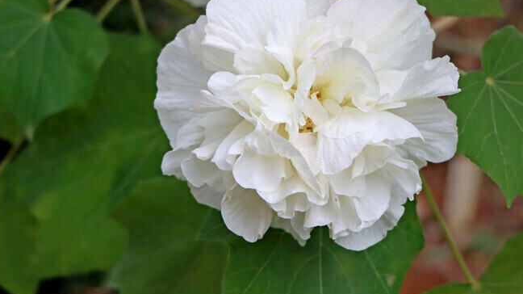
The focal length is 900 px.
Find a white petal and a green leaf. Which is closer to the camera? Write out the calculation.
White petal: at (181, 78), depth ≈ 28.1 cm
Green leaf: at (92, 163), depth ≈ 37.2 cm
Depths: 28.1 < 37.2
Answer: white petal
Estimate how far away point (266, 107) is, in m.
0.266
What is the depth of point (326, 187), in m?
0.268
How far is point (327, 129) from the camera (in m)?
0.271
